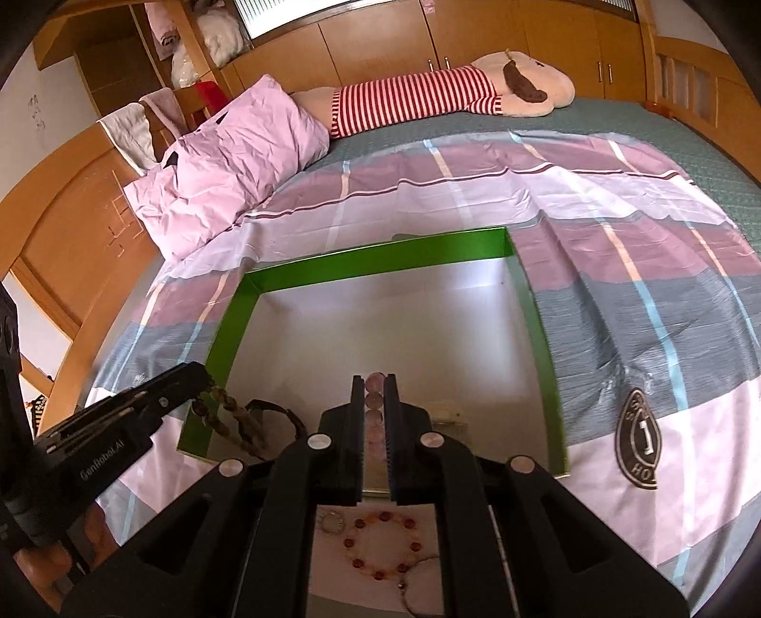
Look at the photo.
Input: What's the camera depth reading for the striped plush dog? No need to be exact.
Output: Around 61 centimeters
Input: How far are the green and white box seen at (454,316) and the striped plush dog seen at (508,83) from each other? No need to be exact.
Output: Around 82 centimeters
